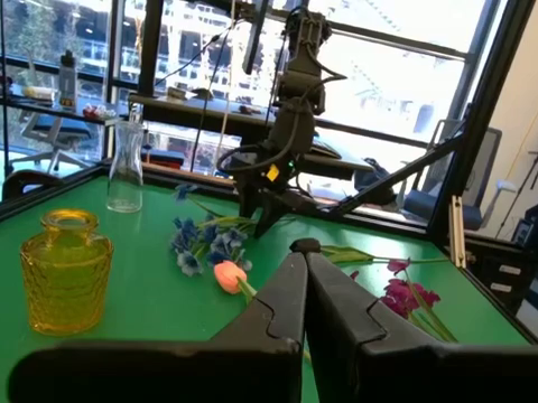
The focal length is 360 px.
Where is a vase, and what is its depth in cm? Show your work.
Location: (65, 255)
Edges: (67, 209), (67, 334)
Apparent size = 334 − 209 = 125 px
Actual size ≈ 10.9 cm
Distance from the camera = focal length × actual size ÷ apparent size = 360 × 10.9 ÷ 125 = 31.4 cm
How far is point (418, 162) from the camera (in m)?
0.75
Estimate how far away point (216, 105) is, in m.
1.19
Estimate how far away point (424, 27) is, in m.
3.37
